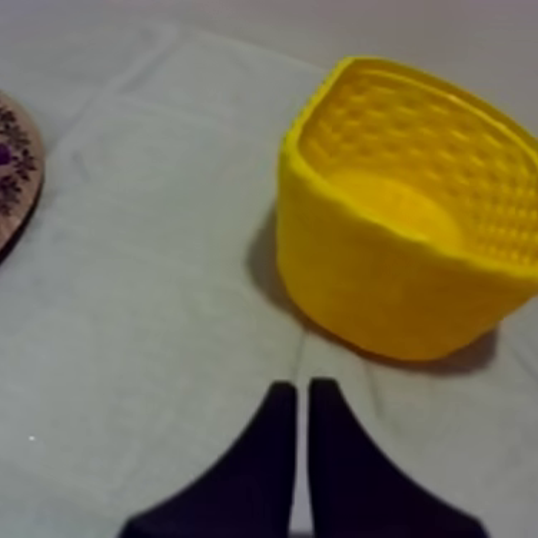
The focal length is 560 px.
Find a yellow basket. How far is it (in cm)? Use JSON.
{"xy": [461, 212], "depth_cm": 46.2}
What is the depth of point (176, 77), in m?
0.504
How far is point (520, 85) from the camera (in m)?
0.596
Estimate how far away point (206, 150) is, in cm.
43.9
